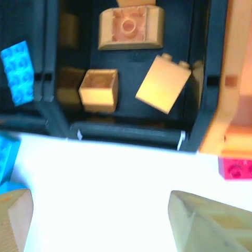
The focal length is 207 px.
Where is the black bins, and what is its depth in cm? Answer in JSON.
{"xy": [120, 131], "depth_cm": 17.8}
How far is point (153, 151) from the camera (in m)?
0.22
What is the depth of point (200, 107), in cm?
13.1
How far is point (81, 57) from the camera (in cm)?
19.8
